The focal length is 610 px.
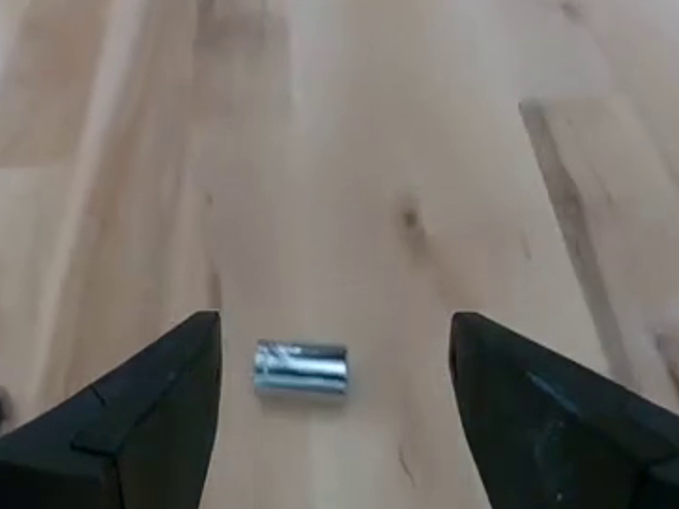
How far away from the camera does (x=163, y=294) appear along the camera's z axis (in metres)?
0.199

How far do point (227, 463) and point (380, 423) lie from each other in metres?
0.045

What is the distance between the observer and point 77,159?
0.231 meters

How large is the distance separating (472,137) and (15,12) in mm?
231

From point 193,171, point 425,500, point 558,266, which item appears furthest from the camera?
point 193,171

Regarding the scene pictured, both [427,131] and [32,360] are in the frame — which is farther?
[427,131]

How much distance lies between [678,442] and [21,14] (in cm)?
32.1

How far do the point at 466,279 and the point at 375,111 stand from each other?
0.272ft

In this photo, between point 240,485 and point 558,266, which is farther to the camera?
point 558,266

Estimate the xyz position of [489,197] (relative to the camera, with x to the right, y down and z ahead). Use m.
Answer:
(0.053, -0.021, 0.222)

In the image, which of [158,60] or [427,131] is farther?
[158,60]

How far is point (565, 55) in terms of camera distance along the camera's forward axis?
265mm

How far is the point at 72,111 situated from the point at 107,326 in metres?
0.107

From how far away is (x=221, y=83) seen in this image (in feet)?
0.835

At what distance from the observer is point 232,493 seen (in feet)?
0.545

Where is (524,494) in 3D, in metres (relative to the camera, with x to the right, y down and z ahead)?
(0.024, 0.032, 0.084)

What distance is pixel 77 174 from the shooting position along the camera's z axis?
0.226m

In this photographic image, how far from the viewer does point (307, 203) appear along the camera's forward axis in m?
0.220

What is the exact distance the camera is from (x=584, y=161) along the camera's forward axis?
0.232 meters

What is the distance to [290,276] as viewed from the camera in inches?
8.02

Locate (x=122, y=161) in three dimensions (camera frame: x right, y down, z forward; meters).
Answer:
(-0.086, -0.037, 0.230)

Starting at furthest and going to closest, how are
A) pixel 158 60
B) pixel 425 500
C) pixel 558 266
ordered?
pixel 158 60
pixel 558 266
pixel 425 500

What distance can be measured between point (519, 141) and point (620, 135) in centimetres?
3.8
